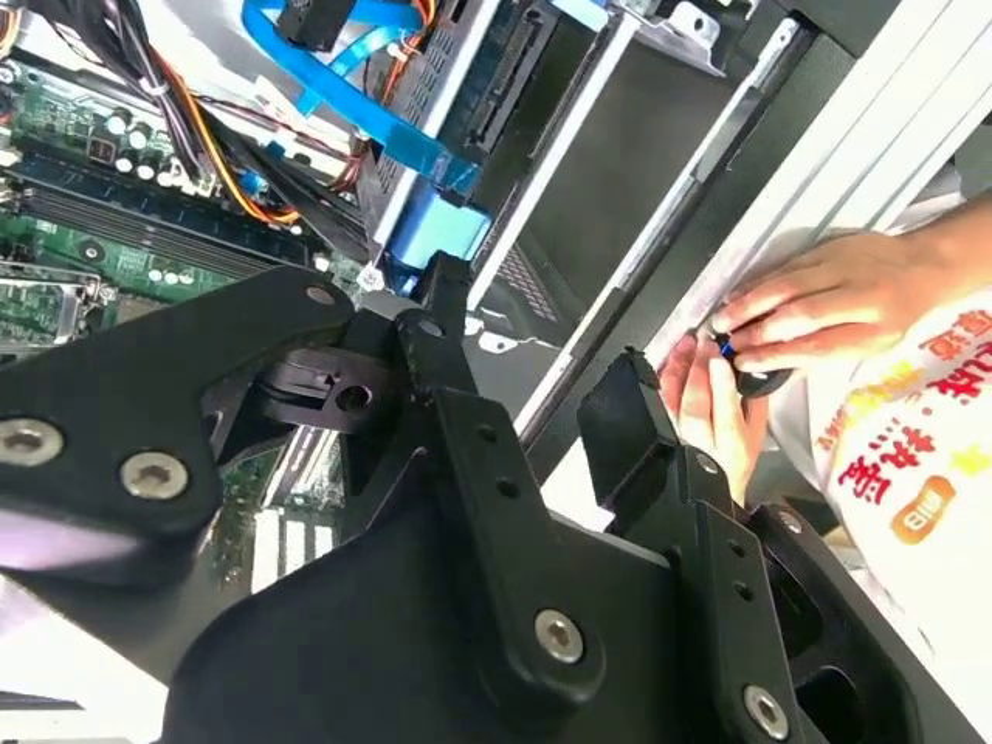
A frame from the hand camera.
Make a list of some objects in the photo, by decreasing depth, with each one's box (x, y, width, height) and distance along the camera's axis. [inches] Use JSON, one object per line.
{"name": "green motherboard", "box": [0, 67, 281, 513], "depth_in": 12.9}
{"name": "blue SATA cable", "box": [242, 0, 237, 195], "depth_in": 5.8}

